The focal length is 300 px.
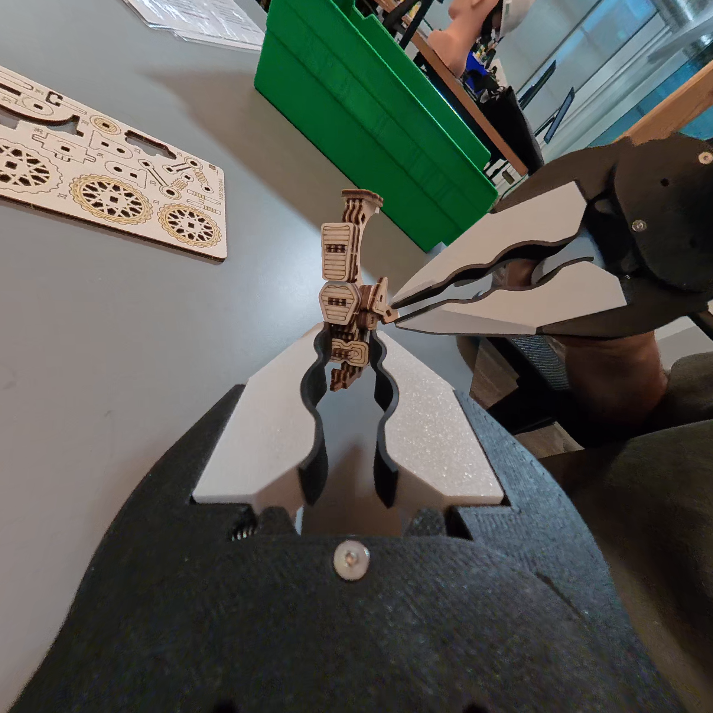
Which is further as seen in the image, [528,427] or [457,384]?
[528,427]

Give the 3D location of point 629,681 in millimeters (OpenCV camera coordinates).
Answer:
(37, 44, 40)

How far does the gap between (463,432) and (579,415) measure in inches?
12.57

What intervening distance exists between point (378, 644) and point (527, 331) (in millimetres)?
135

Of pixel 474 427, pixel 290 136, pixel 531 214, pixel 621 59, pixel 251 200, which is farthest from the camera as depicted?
pixel 621 59

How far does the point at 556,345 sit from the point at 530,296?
27.4 centimetres

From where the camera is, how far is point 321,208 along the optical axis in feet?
0.94

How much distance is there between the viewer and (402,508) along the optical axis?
2.98 inches

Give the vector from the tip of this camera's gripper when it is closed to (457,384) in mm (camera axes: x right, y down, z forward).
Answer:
(96, 41, 130)

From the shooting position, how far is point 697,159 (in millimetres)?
133

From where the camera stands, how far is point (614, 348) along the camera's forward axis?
0.694ft

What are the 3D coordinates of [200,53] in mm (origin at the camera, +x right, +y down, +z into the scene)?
(-150, -290, 287)

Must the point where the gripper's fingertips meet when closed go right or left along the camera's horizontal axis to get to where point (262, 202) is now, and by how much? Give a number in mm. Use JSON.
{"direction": "left", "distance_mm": 74}

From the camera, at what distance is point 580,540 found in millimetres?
57

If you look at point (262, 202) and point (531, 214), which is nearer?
point (531, 214)

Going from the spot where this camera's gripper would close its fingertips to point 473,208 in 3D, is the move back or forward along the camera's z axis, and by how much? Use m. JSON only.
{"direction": "forward", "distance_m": 0.177}

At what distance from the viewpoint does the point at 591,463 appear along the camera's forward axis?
25.4 cm

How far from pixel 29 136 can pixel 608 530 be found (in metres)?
0.41

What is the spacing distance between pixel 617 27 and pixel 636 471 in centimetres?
677.4

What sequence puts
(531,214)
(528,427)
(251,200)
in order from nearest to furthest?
(531,214), (251,200), (528,427)

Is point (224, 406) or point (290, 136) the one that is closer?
point (224, 406)

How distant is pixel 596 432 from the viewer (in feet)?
1.03

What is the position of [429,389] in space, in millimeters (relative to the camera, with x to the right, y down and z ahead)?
(23, 10, 94)

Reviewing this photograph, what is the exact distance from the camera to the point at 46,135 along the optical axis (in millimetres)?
153

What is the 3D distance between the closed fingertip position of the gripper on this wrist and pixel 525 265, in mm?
118

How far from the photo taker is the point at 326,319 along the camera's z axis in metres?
0.13

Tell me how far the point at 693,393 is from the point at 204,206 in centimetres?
40.3
